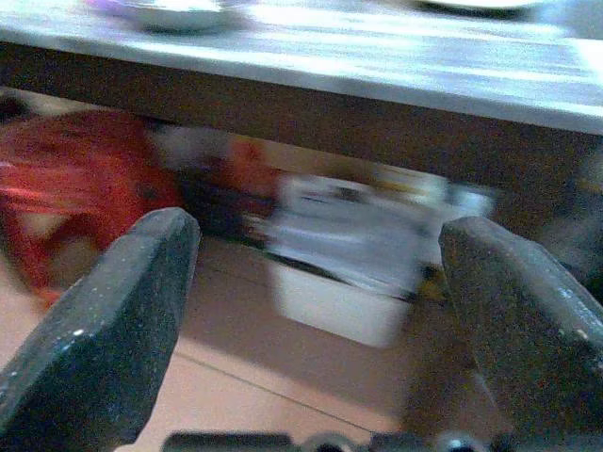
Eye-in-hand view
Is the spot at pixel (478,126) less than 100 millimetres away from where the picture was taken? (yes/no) no
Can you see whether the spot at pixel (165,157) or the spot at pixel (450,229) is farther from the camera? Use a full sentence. Between the spot at pixel (165,157) and the spot at pixel (450,229), the one lying at greater depth is the spot at pixel (165,157).
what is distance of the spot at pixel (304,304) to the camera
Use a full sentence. The z-distance from the camera to the spot at pixel (304,304) is 917 millimetres.
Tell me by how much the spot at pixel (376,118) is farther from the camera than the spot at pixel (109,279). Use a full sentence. In this image, the spot at pixel (376,118) is behind the spot at pixel (109,279) by roughly 295 millimetres.
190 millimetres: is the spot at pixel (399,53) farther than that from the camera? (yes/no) yes
